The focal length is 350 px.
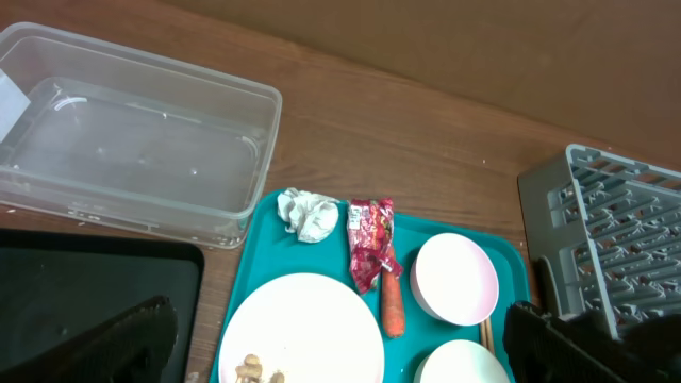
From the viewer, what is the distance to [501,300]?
1.653 feet

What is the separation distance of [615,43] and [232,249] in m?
0.666

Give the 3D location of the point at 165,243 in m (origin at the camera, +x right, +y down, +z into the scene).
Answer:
(-0.208, 0.060, 0.406)

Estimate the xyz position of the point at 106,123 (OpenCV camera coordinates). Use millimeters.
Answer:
(-321, -94, 469)

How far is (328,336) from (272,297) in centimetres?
8.2

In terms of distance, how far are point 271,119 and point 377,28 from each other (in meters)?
0.277

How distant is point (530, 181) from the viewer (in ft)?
1.951

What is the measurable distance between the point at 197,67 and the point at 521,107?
23.73 inches

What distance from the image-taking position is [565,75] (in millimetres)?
611

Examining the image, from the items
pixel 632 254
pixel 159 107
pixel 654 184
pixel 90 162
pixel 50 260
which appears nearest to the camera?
pixel 50 260

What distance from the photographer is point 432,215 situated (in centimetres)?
54.3

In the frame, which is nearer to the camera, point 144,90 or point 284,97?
point 144,90

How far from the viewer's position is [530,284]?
20.98 inches

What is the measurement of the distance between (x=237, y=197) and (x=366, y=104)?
0.284 m

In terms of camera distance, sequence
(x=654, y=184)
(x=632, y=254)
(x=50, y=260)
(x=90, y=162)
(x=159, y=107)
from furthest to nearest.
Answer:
(x=654, y=184)
(x=632, y=254)
(x=159, y=107)
(x=90, y=162)
(x=50, y=260)

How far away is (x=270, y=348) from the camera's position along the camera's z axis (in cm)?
39.4

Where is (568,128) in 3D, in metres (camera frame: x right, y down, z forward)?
(0.478, -0.135, 0.720)

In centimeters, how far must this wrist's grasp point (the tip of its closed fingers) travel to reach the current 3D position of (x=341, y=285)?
34.6

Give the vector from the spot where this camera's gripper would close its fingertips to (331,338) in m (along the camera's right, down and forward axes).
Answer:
(-0.011, 0.143, 0.320)

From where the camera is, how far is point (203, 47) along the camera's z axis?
1.896 feet

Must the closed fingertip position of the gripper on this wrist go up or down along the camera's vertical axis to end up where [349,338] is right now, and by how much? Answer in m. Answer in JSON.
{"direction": "down", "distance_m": 0.144}

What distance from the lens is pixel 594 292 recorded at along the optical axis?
0.447 metres

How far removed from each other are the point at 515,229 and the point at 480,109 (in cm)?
25.4

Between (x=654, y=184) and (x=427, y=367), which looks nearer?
(x=427, y=367)

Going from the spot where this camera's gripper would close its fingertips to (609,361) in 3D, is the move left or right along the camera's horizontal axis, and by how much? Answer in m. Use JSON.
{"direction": "right", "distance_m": 0.050}

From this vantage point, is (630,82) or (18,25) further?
(630,82)

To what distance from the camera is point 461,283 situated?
465mm
